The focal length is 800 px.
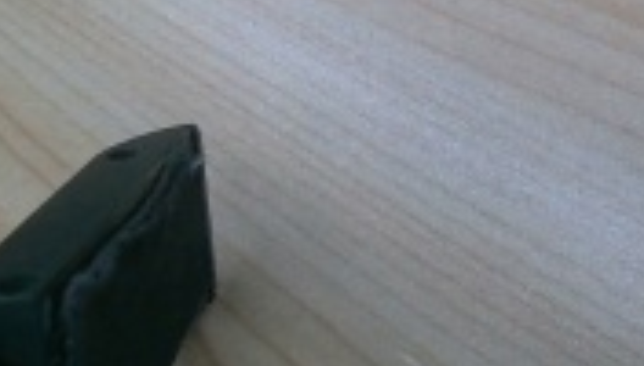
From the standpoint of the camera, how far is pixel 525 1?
0.124m

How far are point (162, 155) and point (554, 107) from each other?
6.0cm

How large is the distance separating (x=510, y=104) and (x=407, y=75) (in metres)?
0.017

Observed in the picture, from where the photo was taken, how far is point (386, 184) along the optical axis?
0.380ft

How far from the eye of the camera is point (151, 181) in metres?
0.082

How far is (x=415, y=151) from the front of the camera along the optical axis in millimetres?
117

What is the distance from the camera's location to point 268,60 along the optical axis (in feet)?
0.414

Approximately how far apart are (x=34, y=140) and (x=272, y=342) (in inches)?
1.89

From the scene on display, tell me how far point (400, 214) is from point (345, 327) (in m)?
0.017

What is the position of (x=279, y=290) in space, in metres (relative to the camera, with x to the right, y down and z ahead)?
(-0.005, 0.014, 0.112)

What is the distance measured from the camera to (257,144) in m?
0.121

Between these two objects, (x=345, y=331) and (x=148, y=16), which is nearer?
(x=345, y=331)

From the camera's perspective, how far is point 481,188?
0.114 metres

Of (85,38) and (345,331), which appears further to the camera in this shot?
(85,38)

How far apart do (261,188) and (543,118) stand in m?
0.043

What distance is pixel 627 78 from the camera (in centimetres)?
11.7

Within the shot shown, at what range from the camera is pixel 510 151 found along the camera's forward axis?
115mm

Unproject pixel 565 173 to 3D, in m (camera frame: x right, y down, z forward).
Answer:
(0.036, -0.001, 0.113)

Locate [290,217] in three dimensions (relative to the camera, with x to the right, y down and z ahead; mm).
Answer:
(-4, 5, 116)

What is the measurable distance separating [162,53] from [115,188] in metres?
0.054
